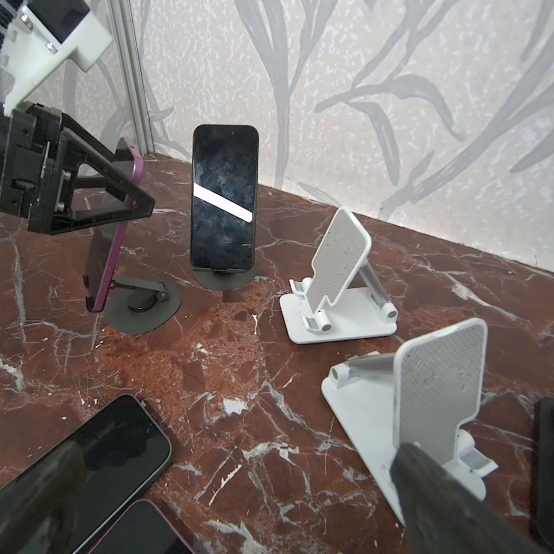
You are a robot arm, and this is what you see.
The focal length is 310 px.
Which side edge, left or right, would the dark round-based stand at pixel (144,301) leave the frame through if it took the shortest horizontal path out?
Left
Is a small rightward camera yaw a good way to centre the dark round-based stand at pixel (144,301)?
No
